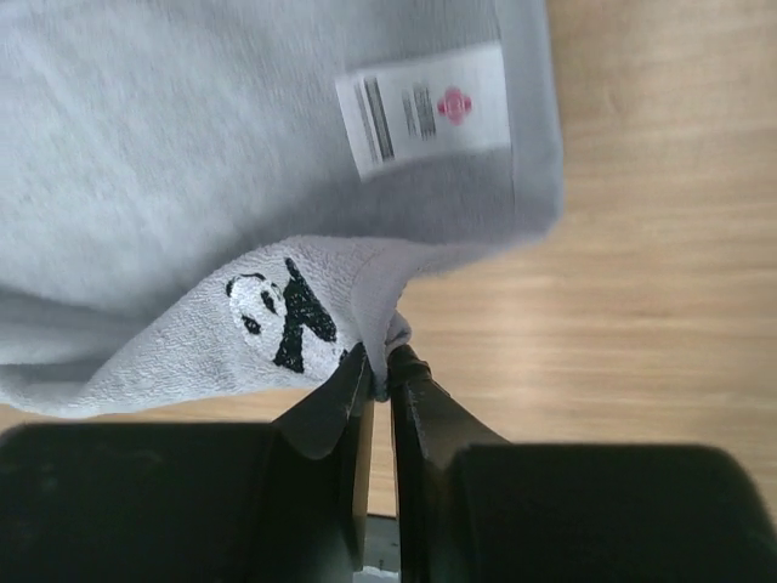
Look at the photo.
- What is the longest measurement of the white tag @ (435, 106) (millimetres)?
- I'd put the white tag @ (435, 106) at 51 mm.
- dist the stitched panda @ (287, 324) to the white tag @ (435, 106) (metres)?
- Just about 0.086 m.
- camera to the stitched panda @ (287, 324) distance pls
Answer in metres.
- The depth is 0.163 m.
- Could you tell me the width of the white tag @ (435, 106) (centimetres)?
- Around 2.9 cm across.
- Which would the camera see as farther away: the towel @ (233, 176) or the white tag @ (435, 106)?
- That would be the towel.
